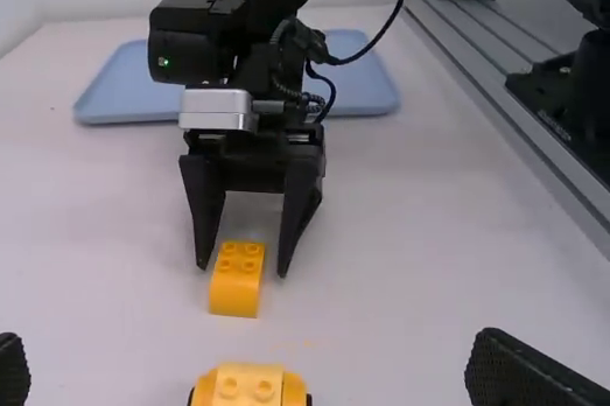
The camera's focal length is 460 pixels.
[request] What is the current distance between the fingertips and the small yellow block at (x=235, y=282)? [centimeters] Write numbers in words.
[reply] twenty centimetres
